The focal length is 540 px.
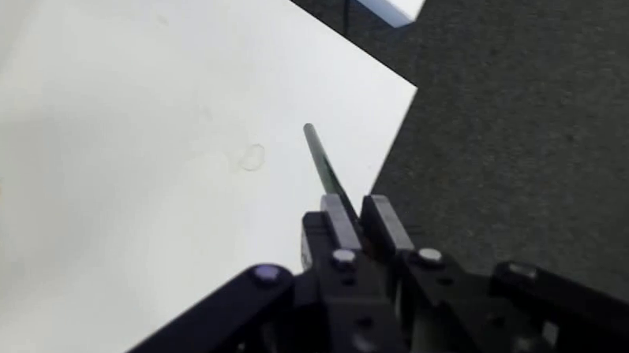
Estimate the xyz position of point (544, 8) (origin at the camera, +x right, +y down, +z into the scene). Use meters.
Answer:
(0.623, -0.462, 1.557)

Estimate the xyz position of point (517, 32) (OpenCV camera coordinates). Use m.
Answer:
(0.536, -0.387, 1.517)

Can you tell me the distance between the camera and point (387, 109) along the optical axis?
0.444m

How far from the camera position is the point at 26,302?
1.065 feet

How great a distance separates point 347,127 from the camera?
1.401ft

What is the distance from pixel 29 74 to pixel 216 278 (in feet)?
0.611

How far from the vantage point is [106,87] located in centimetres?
34.3

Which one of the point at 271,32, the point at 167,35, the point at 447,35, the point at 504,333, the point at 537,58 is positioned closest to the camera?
the point at 504,333

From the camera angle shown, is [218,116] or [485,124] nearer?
[218,116]

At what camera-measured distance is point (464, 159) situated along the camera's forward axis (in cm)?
145.3

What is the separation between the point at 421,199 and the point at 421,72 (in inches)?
12.56

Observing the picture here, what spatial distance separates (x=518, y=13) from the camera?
151.7 centimetres

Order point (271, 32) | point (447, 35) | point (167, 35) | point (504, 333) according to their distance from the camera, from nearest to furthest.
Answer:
point (504, 333)
point (167, 35)
point (271, 32)
point (447, 35)

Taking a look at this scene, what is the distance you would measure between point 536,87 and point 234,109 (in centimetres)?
135.6

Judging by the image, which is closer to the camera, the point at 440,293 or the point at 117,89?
the point at 440,293

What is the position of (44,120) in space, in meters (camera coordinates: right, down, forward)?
(-0.172, -0.036, 0.326)

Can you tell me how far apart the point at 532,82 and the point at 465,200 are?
386 mm

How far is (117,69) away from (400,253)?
0.273m

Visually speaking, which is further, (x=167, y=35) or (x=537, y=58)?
(x=537, y=58)

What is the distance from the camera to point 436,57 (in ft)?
4.597

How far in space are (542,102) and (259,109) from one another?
4.453 feet

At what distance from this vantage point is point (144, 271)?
35.8 cm

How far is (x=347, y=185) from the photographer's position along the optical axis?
16.89 inches
